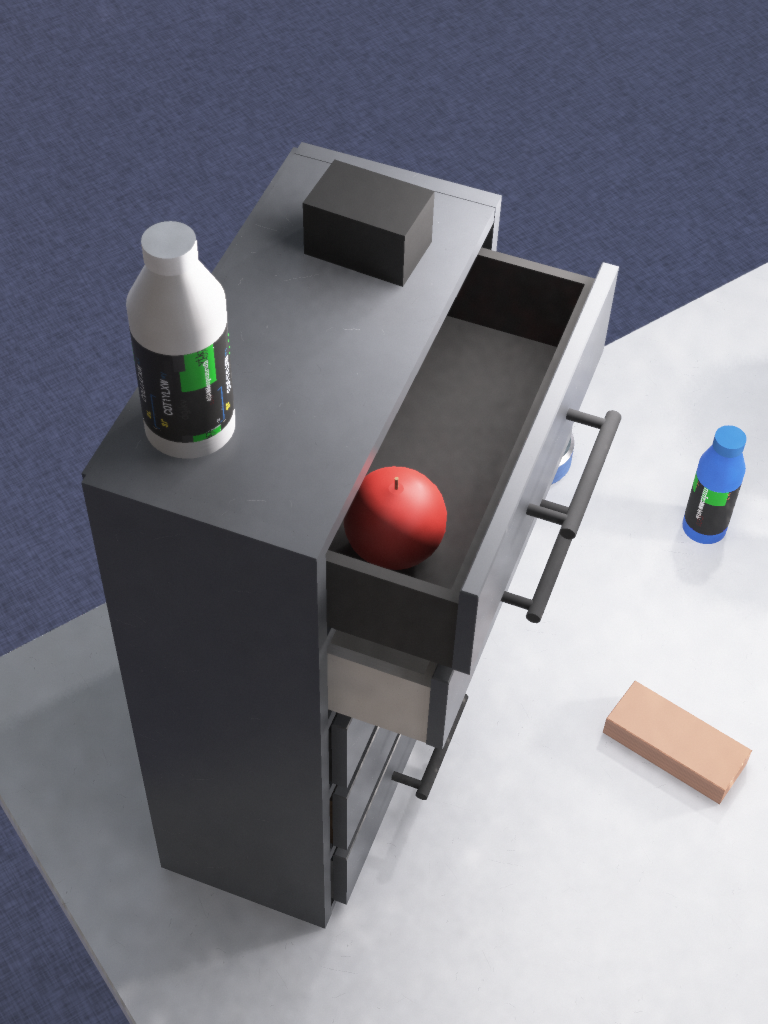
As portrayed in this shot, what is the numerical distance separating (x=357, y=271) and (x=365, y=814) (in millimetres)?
471

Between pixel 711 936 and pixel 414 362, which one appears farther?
pixel 711 936

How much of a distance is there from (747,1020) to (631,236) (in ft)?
7.04

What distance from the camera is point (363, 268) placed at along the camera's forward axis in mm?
1079

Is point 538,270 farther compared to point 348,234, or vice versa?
point 538,270

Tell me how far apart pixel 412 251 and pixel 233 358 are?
0.470ft

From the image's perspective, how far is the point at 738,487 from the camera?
1.56 meters

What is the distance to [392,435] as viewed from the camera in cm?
112.8

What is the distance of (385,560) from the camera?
102.5 cm

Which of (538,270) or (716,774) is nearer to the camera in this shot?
(538,270)

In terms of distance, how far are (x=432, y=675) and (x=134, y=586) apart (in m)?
0.20

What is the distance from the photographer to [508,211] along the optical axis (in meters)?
3.25

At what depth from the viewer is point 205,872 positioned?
1361 millimetres

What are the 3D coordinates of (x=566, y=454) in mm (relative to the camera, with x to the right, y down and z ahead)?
(188, -59, 1642)

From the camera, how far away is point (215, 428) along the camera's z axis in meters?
0.97

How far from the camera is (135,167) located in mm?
3315

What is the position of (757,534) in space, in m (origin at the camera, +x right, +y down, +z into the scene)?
(0.381, 0.023, 1.626)
